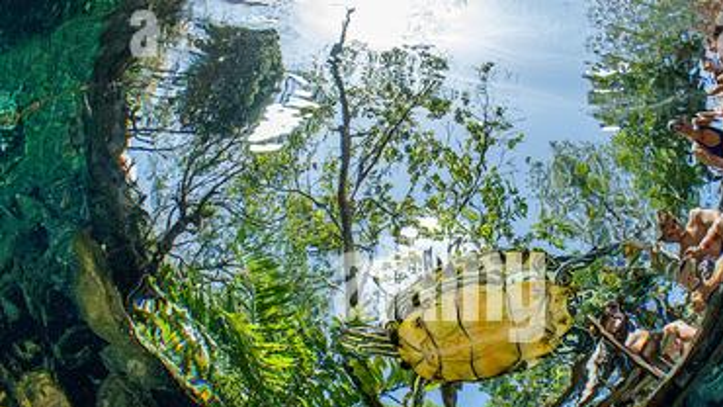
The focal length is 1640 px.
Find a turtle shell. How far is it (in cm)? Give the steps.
Pixel: (481, 317)
Opposite edges: (393, 339), (571, 294)
Span in the image = sqrt((571 - 393)^2 + (339 - 294)^2) = 184 px
True span ≈ 22.3 cm
Depth = focal length * true span / span in the image = 1640 * 22.3 / 184 = 198.8 cm
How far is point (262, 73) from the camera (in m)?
1.976
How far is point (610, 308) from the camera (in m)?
1.988
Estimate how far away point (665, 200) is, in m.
1.957
